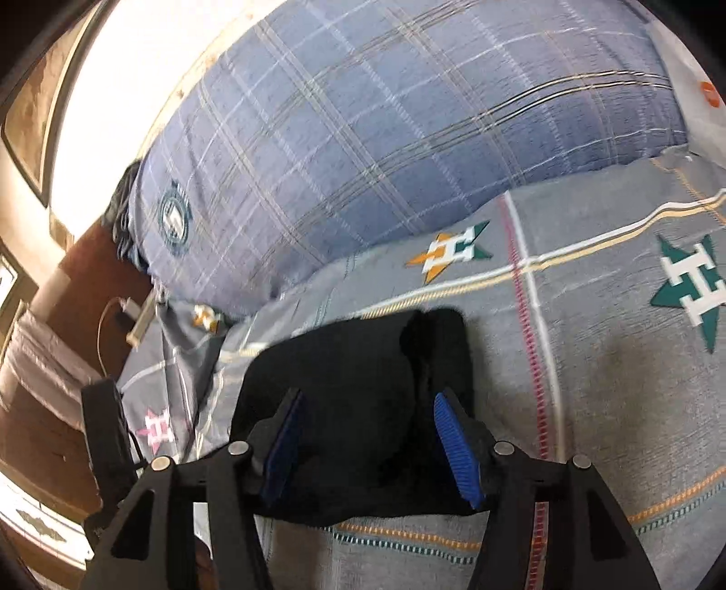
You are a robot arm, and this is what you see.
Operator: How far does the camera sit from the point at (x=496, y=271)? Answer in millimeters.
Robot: It's roughly 224 mm from the lens.
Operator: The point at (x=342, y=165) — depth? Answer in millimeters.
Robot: Close to 328 mm.
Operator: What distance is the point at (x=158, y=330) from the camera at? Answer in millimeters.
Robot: Approximately 527 mm.
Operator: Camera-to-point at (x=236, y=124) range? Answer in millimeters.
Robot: Somewhere near 321 mm.
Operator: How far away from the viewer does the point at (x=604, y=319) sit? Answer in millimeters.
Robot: Approximately 136 mm.
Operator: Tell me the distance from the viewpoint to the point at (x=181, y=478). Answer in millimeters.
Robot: About 61 mm from the camera.
